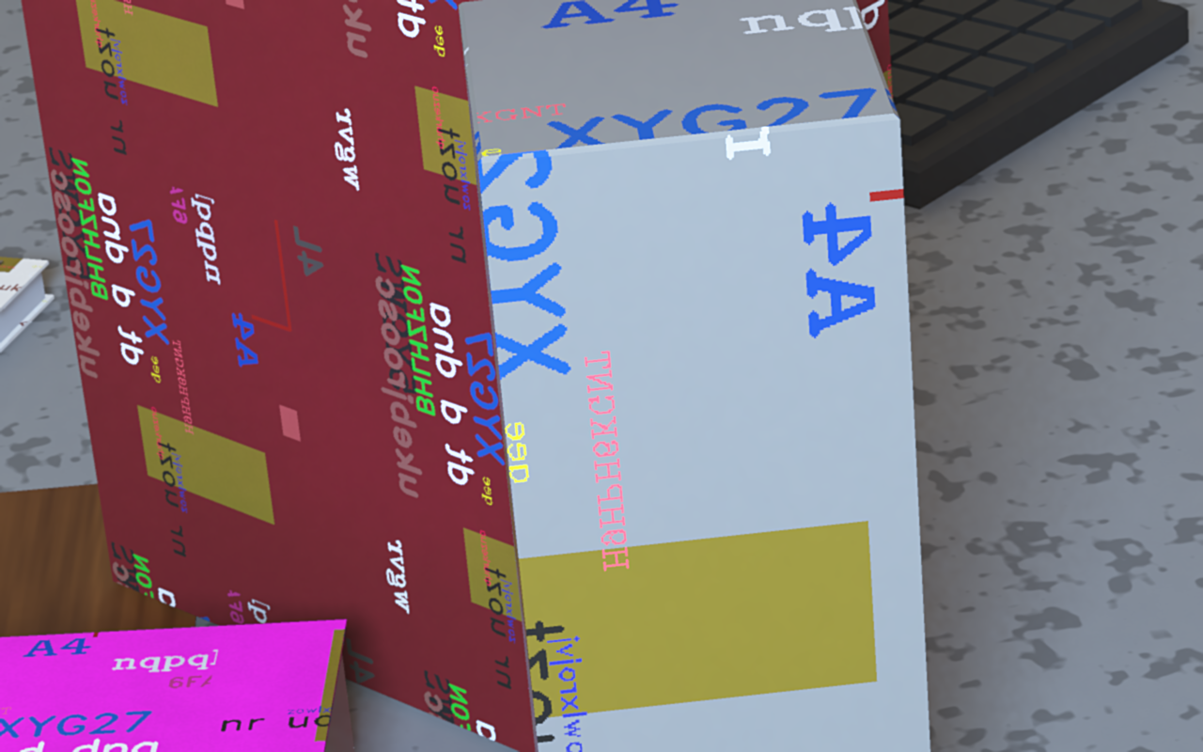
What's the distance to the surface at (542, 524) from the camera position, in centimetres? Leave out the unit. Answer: 66.0
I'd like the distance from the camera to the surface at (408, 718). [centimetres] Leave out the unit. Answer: 85.0
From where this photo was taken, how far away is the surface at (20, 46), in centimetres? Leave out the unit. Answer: 121.2
